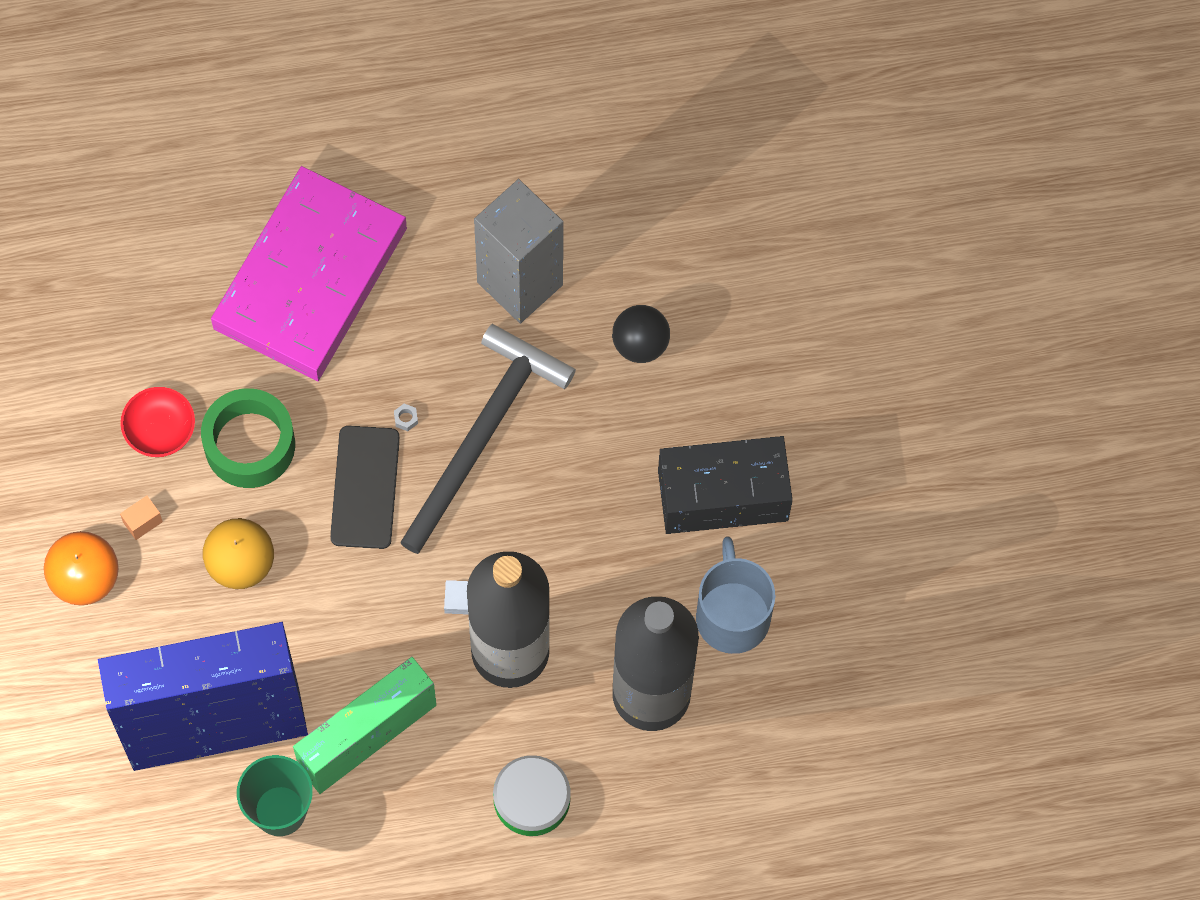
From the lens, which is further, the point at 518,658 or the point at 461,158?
the point at 461,158

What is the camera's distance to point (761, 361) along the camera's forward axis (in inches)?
169.31

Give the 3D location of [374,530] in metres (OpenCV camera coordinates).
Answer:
(-0.255, 0.091, 4.221)

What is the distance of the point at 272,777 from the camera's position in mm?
4101

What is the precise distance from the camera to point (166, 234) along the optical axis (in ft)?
14.24

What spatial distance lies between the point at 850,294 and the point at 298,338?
64.0 cm

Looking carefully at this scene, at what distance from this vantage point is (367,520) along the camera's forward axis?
4.22 metres

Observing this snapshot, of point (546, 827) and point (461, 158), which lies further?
point (461, 158)

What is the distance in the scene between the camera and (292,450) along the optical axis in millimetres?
4238

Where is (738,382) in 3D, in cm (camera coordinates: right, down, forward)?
(15.9, -7.8, 429.2)

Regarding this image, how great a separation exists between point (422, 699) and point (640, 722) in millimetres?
243

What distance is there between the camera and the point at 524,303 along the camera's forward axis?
426.2 cm

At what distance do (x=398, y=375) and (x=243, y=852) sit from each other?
0.58 metres

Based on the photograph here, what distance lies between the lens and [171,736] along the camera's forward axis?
403.4cm

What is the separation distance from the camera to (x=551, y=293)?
4.32 m

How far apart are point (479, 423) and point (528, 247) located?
233 millimetres
